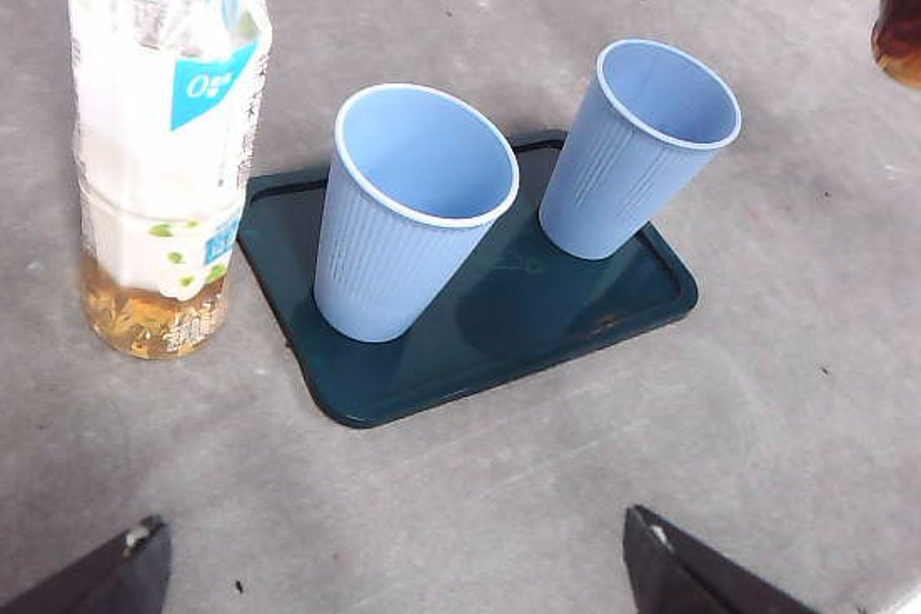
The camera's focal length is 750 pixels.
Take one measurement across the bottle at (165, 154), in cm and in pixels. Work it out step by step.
Physical span ≈ 6.0 cm
Edges: (75, 154), (251, 154)
Span in the image = 251 - 75 = 176 px
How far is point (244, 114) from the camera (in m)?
0.259
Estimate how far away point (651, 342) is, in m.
0.458
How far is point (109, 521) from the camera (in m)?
0.314
